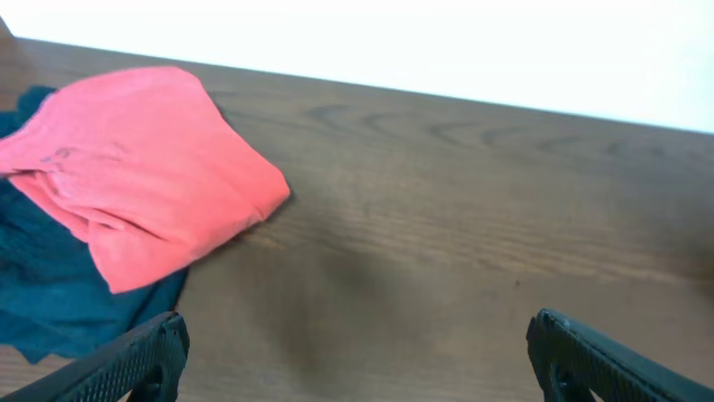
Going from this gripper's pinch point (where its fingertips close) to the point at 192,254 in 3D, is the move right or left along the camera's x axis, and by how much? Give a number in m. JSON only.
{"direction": "left", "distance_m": 0.159}

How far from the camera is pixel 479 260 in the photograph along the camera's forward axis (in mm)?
464

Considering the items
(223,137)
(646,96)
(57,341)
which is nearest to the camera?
(57,341)

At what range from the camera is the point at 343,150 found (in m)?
0.55

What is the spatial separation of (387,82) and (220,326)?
1.566 ft

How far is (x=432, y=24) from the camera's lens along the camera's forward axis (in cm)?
55.6

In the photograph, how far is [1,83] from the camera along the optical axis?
0.54m

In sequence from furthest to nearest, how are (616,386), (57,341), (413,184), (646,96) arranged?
(646,96) → (413,184) → (57,341) → (616,386)

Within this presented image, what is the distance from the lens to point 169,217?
33.1 cm

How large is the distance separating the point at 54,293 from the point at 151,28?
45.8 centimetres

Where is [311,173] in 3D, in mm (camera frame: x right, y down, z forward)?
(-68, -39, 512)

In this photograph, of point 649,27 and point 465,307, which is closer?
point 465,307

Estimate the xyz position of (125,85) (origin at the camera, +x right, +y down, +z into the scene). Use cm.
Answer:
(-26.3, -13.1, 40.3)

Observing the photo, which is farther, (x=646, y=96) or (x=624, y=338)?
(x=646, y=96)

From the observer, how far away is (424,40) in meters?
0.58

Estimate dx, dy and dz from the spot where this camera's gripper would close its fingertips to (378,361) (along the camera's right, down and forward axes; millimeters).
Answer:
(21, 131, 279)

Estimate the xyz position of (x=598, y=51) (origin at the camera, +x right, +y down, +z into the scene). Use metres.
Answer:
(0.388, -0.243, 0.583)

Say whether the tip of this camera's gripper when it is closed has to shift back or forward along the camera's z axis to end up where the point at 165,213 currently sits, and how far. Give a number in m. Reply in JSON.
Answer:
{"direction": "forward", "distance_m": 0.236}

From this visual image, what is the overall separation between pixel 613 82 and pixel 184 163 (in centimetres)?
69.3

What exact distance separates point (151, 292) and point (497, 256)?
0.40 meters

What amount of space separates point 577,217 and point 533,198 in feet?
0.22

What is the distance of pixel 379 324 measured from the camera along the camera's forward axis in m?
0.40

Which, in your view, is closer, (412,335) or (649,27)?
(412,335)

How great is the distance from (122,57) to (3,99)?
0.17 meters

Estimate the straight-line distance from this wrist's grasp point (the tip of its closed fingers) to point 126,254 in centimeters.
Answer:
29.5

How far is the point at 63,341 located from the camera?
321 millimetres

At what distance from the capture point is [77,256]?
0.34 metres
